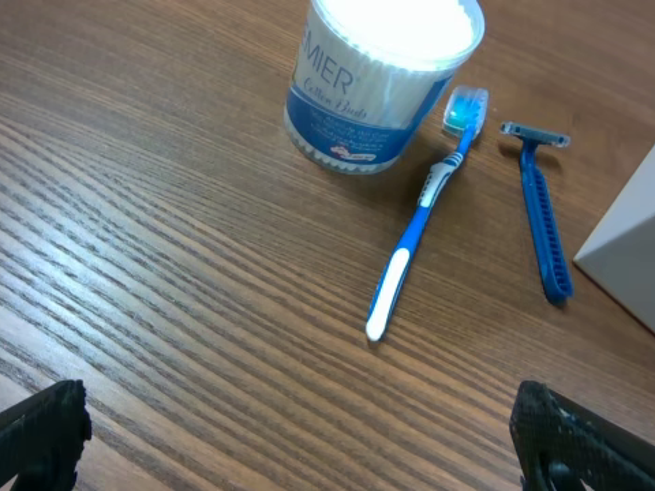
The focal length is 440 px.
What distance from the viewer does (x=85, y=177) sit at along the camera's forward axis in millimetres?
207

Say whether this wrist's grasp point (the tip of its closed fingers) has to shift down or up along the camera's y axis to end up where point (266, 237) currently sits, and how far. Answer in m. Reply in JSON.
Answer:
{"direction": "up", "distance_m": 0.038}

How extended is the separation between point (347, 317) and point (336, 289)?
0.047 ft

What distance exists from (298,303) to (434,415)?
0.256ft

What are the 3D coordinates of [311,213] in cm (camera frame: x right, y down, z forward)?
(-0.9, -1.7, 23.1)

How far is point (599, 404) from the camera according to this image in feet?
0.727

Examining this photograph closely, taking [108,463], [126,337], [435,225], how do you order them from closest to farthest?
[108,463], [126,337], [435,225]

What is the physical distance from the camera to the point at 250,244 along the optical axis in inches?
8.40

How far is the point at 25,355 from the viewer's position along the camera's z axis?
0.542 ft

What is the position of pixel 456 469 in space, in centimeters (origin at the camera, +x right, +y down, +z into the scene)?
(5.4, 9.5, 18.9)

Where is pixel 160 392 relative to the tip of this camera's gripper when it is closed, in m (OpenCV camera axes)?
(-0.060, 0.025, 0.077)

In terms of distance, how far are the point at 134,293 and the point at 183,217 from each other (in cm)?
4.4

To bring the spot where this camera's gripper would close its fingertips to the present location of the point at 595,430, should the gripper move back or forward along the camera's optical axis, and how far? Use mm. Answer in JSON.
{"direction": "back", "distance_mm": 22}

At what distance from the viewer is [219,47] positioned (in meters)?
0.272

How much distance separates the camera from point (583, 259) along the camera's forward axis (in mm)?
255

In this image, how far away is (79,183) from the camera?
0.205 meters

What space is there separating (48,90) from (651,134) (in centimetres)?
41.1

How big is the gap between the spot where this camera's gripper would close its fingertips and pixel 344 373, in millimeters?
104

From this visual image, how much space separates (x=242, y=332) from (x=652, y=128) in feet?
1.154

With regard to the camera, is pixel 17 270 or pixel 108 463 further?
pixel 17 270

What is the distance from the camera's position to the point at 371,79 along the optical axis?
0.194 m

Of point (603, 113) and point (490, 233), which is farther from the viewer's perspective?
point (603, 113)

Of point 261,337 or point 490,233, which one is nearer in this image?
point 261,337

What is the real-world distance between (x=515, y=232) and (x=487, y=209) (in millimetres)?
20

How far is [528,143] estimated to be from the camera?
28.6cm

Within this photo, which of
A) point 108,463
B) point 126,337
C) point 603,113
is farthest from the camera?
point 603,113

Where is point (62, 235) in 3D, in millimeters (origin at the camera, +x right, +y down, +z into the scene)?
(-119, -5, 191)
